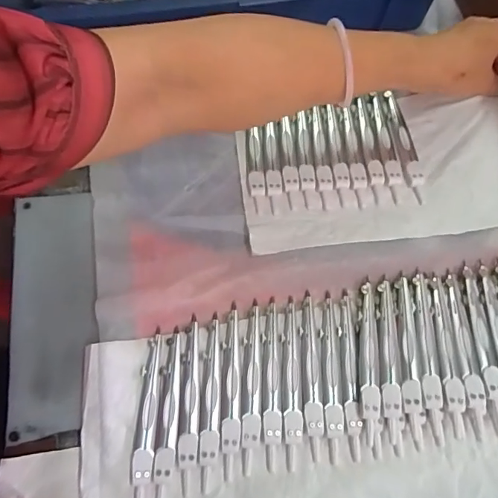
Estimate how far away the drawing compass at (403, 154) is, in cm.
42.1
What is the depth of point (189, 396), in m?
0.338
